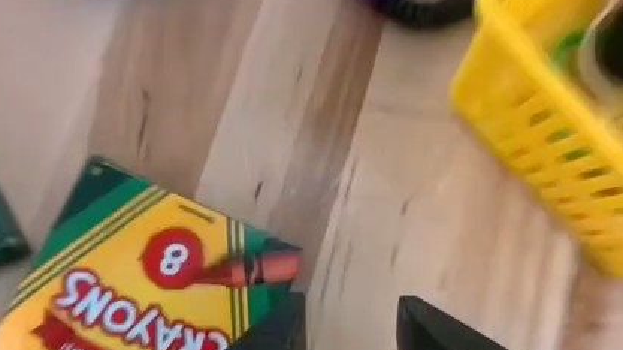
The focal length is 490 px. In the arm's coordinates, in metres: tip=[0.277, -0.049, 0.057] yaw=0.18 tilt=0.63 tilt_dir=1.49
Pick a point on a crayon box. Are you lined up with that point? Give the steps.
Crayon box: pixel (141, 310)
Where the gripper would land if it went straight down: (312, 336)
Offset right in the image ≈ -0.052 m
Offset up in the image ≈ 0.006 m
Image right, in the arm's axes = (cos(yaw), sin(yaw)) = (cos(0.18), sin(0.18)) = (0.984, 0.179)
Image up, in the arm's axes = (-sin(yaw), cos(yaw)) = (-0.179, 0.984)
Move = offset right · image right + offset up · image up = -0.052 · (0.984, 0.179) + 0.006 · (-0.179, 0.984) = (-0.052, -0.003) m
Goal = tip + move = (0.277, -0.049) + (-0.052, -0.003) = (0.225, -0.052) m
Distance to move = √((-0.052)² + (-0.003)²) = 0.052 m
Lined up (within 0.02 m)? 0.052 ≥ 0.02, so no
